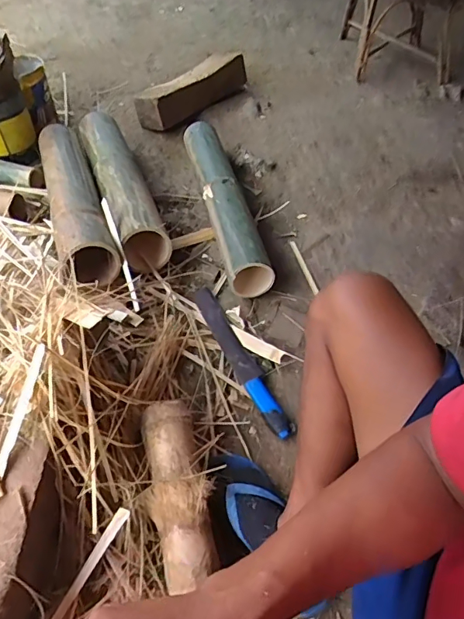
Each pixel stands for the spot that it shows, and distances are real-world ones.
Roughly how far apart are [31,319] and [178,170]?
91.2 cm

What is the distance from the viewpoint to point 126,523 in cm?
69.5

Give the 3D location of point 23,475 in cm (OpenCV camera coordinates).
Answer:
(-28.1, 22.5, 62.6)

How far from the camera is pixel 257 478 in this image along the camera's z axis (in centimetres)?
78.6

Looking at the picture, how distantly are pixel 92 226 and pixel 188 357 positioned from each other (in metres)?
0.337

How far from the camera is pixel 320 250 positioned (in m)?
1.169

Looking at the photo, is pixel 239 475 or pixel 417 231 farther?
pixel 417 231

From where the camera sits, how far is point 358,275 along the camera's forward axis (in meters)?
0.598

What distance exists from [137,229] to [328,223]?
0.556m

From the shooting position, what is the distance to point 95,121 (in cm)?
136.7

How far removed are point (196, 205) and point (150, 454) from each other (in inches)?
29.54

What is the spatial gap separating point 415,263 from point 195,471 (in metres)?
0.764

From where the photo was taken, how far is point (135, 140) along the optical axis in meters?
1.538

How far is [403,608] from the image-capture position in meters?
0.434

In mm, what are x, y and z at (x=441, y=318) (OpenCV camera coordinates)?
(454, 19, 1006)

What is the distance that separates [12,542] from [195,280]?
0.642m

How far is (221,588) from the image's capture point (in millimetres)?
314

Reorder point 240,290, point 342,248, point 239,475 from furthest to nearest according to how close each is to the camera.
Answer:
point 342,248 → point 240,290 → point 239,475

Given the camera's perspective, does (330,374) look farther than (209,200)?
No

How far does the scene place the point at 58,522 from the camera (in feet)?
2.228

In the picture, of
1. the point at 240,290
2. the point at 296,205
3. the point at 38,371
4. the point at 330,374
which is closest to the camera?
the point at 330,374

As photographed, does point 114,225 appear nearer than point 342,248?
Yes

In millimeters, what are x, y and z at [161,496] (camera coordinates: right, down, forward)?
(-105, 279, 694)
